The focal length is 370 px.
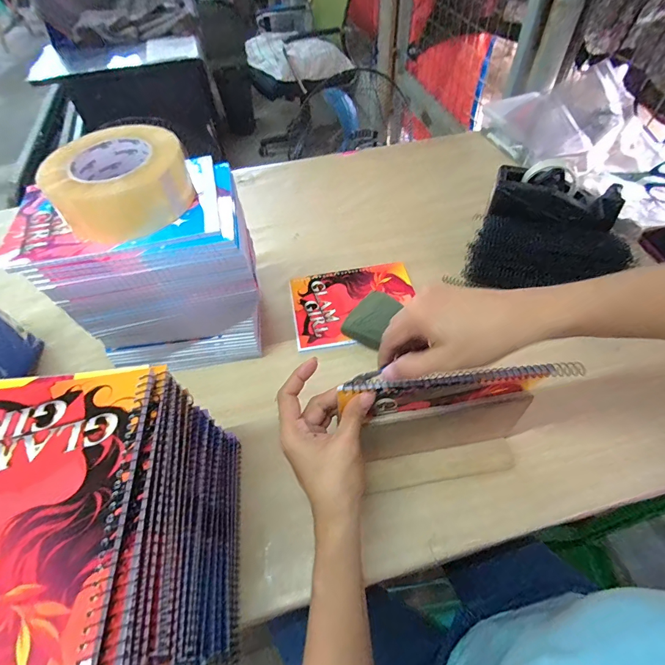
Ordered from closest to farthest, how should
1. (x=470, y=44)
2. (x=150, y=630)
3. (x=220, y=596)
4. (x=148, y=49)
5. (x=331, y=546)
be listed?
(x=150, y=630)
(x=331, y=546)
(x=220, y=596)
(x=470, y=44)
(x=148, y=49)

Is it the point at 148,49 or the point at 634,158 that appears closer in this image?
the point at 634,158

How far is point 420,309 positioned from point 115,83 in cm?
232.5

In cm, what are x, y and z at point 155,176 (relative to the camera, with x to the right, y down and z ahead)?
(-16.7, -14.8, 35.0)

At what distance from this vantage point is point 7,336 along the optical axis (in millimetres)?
488

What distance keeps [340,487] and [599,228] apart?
624 millimetres

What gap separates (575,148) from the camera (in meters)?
0.840

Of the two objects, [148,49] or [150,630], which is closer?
[150,630]

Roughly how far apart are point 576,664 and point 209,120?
2515mm

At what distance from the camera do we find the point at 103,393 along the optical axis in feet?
0.871

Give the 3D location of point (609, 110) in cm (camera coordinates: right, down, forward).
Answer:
(62.2, -50.0, 83.3)

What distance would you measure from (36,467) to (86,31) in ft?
8.933

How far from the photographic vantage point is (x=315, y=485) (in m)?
0.301

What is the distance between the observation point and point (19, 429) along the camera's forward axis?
0.252 m

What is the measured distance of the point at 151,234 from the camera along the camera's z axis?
1.192ft

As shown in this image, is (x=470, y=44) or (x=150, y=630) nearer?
(x=150, y=630)

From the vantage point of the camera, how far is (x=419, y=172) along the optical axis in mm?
837

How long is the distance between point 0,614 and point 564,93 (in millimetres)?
1283

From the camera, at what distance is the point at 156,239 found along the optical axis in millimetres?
361

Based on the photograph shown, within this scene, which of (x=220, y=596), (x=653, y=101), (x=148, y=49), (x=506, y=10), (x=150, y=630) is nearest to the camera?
(x=150, y=630)

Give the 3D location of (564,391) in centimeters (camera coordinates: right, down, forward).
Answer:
(30.0, 7.6, 47.9)

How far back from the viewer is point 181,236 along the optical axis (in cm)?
36.3

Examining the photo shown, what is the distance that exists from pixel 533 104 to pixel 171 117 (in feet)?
6.233
